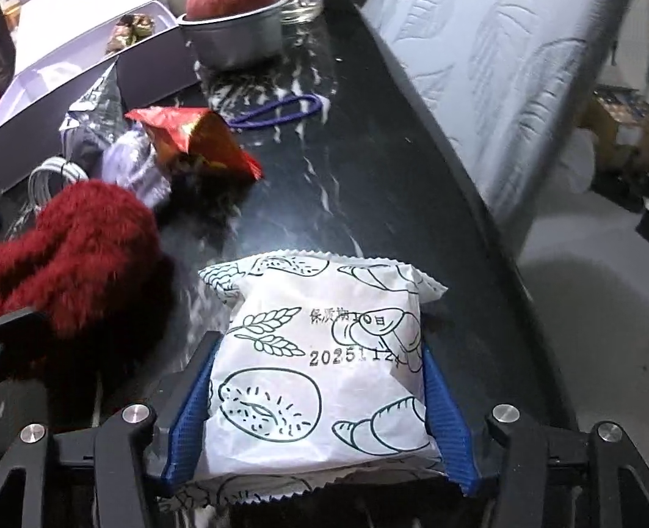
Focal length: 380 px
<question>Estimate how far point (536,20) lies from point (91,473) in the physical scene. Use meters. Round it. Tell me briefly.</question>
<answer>Taking depth into account, point (91,473) and point (536,20) are 0.38 m apart.</answer>
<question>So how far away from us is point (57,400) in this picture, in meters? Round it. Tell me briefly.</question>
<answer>Along the camera's viewing axis, point (57,400) is 0.14 m out.</answer>
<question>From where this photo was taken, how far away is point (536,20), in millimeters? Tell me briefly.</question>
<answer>The depth of point (536,20) is 234 mm.</answer>
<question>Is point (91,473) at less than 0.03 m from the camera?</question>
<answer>no</answer>
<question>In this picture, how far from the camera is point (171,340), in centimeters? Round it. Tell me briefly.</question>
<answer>In camera coordinates, point (171,340) has a depth of 15 cm.</answer>
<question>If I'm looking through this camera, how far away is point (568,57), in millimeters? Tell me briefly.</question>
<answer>From the viewpoint of this photo, point (568,57) is 216 mm away.</answer>
